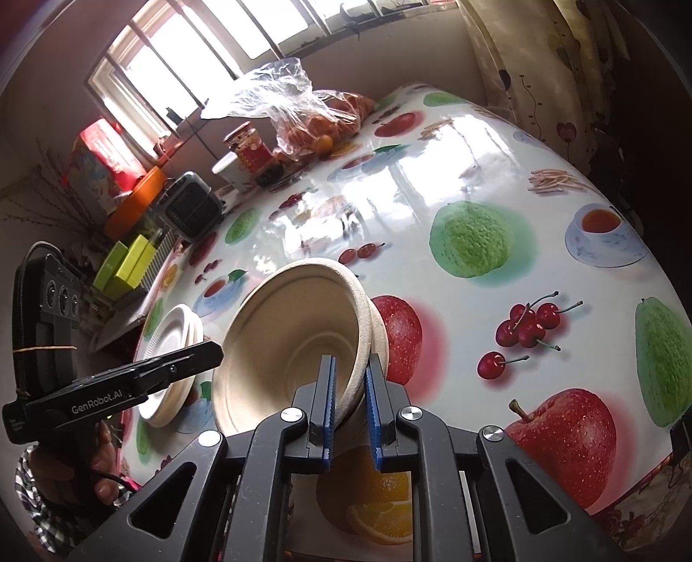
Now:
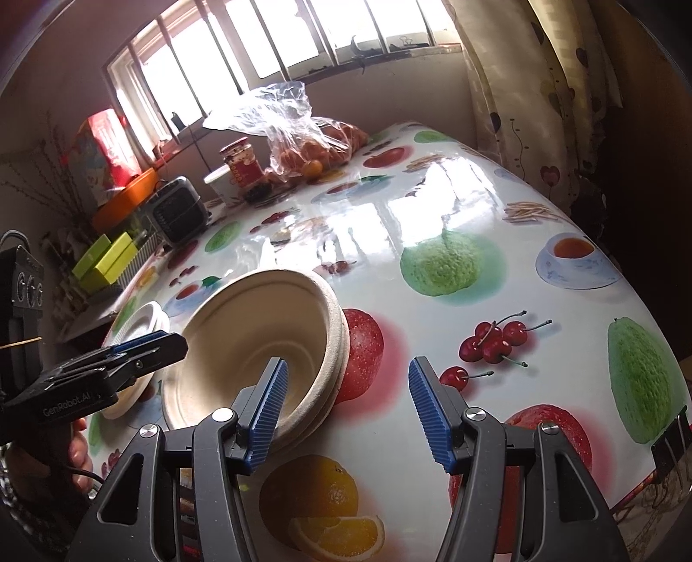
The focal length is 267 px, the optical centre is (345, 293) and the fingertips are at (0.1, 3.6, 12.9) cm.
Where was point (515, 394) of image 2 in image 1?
[549, 378]
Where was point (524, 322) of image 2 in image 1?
[556, 304]
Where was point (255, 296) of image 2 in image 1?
[288, 293]
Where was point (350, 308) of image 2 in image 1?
[385, 294]
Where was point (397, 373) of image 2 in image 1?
[438, 361]
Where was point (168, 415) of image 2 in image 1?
[218, 420]
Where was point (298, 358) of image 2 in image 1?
[341, 351]
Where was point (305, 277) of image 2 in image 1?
[333, 270]
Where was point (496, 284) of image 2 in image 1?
[528, 263]
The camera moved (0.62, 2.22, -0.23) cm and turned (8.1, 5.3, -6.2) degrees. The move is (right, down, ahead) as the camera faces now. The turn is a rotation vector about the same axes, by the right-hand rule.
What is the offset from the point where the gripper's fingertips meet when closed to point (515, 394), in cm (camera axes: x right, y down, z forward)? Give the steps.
In image 1: (549, 378)
Lens distortion: too large to triangulate
Estimated depth ≈ 12.3 cm
Right of the camera ≈ 9.8 cm
Down from the camera ≈ 5.8 cm
From the fingertips = (right, down, depth) - fingertips = (9.8, 5.8, 12.3) - (0.1, 3.6, 12.9) = (9.7, 2.2, -0.6) cm
If I closed now, would that point be between the fingertips? no
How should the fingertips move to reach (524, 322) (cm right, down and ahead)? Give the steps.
In image 1: (556, 304)
Lens distortion: significant, but it mostly cancels in the depth
Without the rotation = (556, 304) rotated by (-8.1, -5.3, 6.2) degrees = (518, 361)
Disparity in y = 361 - 322 = 39 px
Pixels from centre = 361 - 293 = 68 px
Depth = (focal length × move down - pixels from centre × move ahead) / disparity = (267 × 2.22 - 68 × (-0.23)) / 39 = (592.74 - (-15.64)) / 39 = 608.38 / 39 = 15.6 cm
Right of the camera ≈ 12.5 cm
Down from the camera ≈ 2.0 cm
From the fingertips = (right, down, depth) - fingertips = (12.5, 2.0, 15.6) - (0.1, 3.6, 12.9) = (12.4, -1.6, 2.7) cm
If I closed now, would that point be between the fingertips? no
